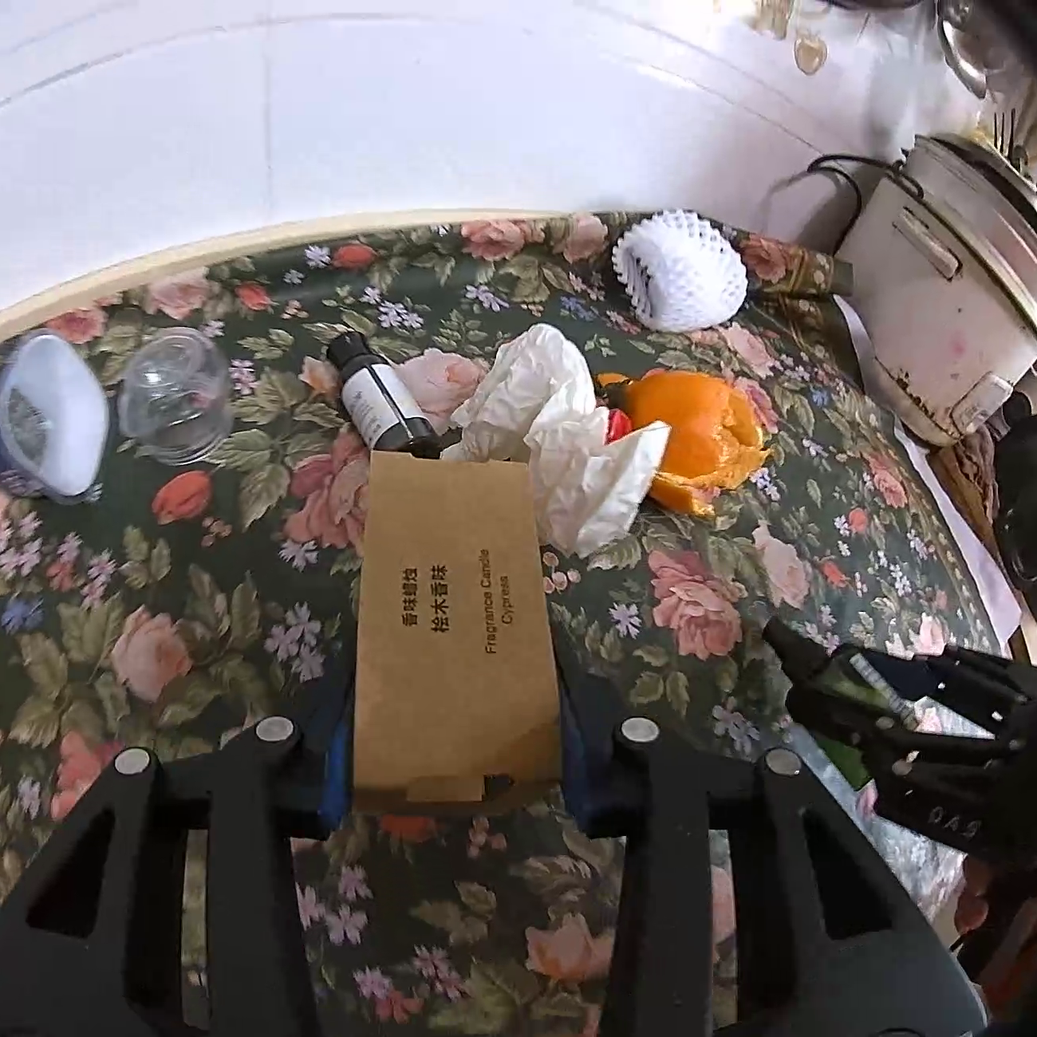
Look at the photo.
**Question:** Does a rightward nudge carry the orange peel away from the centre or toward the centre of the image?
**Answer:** away from the centre

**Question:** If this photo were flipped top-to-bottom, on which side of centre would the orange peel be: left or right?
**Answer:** right

